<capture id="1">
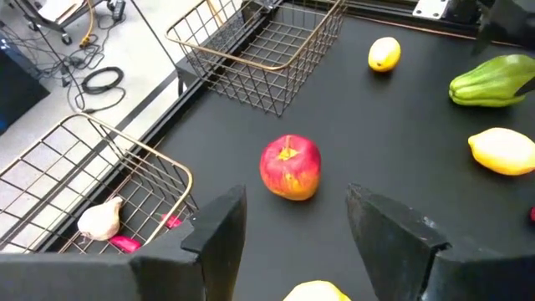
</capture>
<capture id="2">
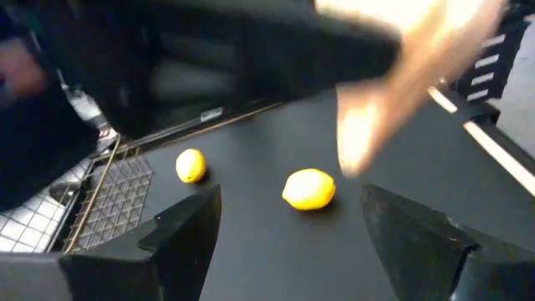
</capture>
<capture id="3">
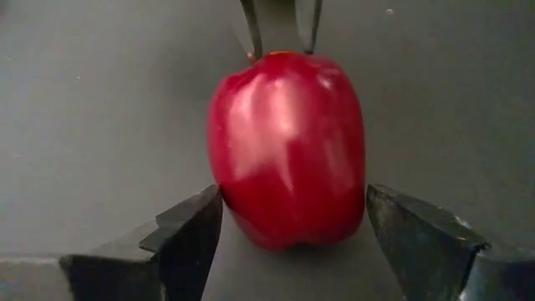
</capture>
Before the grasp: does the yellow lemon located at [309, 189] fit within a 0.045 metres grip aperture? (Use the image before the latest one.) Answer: no
